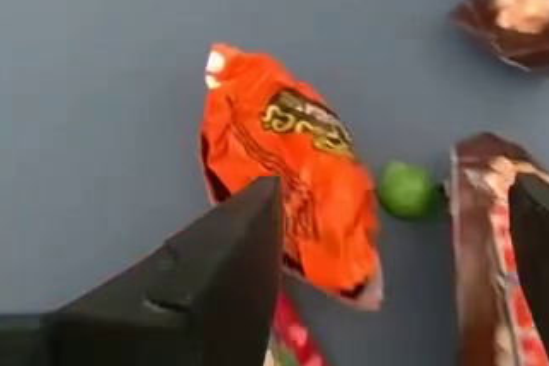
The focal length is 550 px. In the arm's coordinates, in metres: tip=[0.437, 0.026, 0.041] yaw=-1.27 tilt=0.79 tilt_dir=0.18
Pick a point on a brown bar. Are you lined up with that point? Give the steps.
Brown bar: pixel (488, 272)
Going straight down, the gripper lands at: (381, 217)
Error right in the image ≈ 0.021 m
Error up in the image ≈ -0.012 m
Image right, in the arm's axes = (cos(yaw), sin(yaw)) = (cos(-1.27), sin(-1.27)) = (0.296, -0.955)
Image up, in the arm's axes = (-sin(yaw), cos(yaw)) = (0.955, 0.296)
Move = error right · image right + error up · image up = 0.021 · (0.296, -0.955) + (-0.012) · (0.955, 0.296) = (-0.005, -0.024) m
New position = tip + move = (0.437, 0.026) + (-0.005, -0.024) = (0.432, 0.002) m
Distance to move = √((-0.005)² + (-0.024)²) = 0.025 m
Lined up (within 0.02 m)? 0.025 ≥ 0.02, so no
